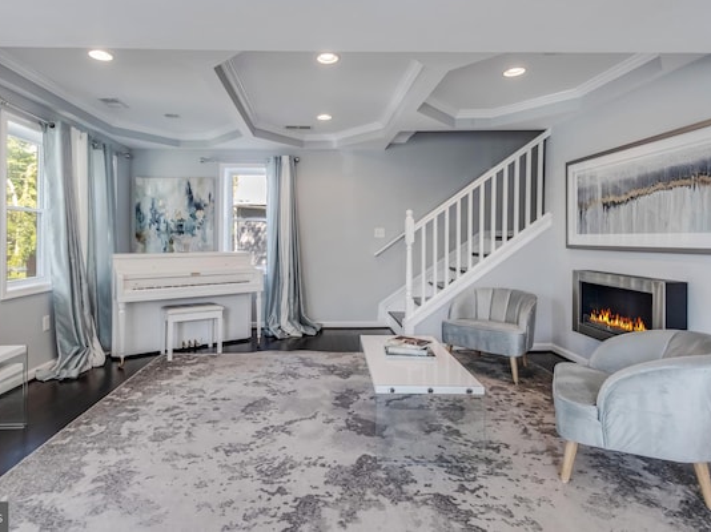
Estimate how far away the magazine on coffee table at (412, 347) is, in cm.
280.1
